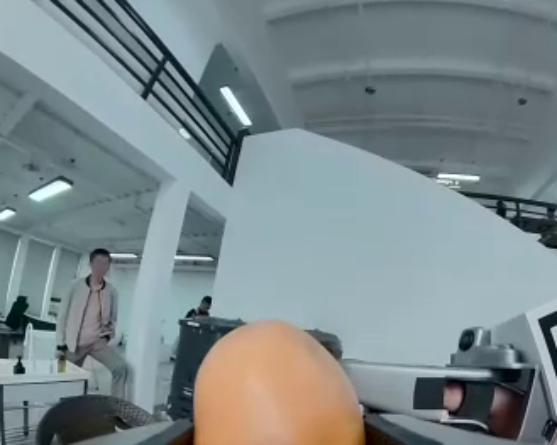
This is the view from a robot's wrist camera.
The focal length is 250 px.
- measured depth of the surface at (226,173): 3.48 metres.
- distance camera to the surface at (381,219): 2.56 metres.
- the surface at (412,349) depth from viewpoint: 1.95 metres.
- the surface at (156,95) distance from lens: 2.35 metres.
- camera proximity the surface at (466,278) vs the surface at (364,178): The surface at (466,278).
- depth to the surface at (397,214): 2.53 metres.
